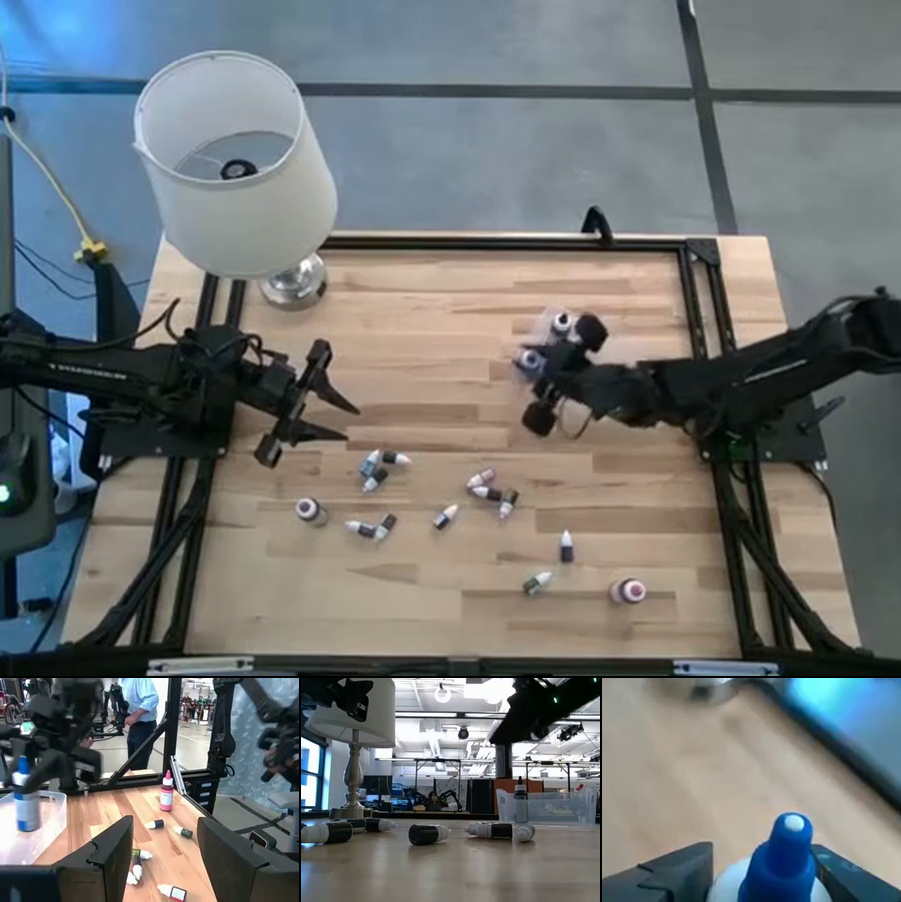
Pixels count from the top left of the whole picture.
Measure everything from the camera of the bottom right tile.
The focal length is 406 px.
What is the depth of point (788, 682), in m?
0.581
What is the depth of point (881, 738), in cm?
223.7
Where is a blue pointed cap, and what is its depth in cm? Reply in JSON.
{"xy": [774, 892], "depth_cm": 6.9}
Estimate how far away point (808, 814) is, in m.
0.394
